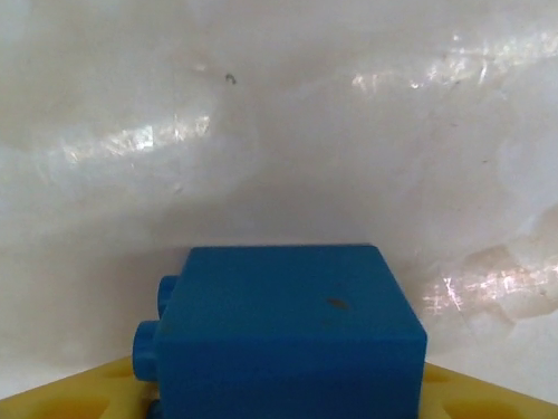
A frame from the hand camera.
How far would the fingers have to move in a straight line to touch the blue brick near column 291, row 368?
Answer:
It measures 31 mm.
